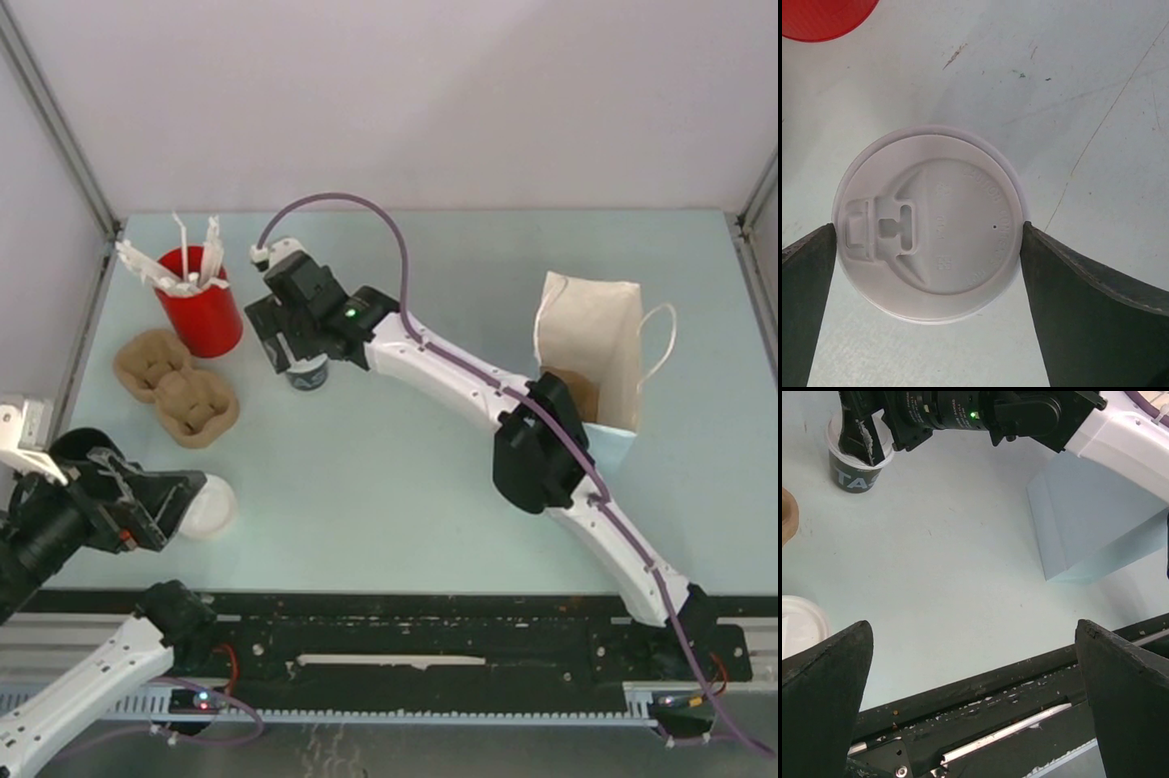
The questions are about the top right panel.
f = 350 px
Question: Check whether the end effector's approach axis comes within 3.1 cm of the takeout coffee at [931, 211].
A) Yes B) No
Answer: A)

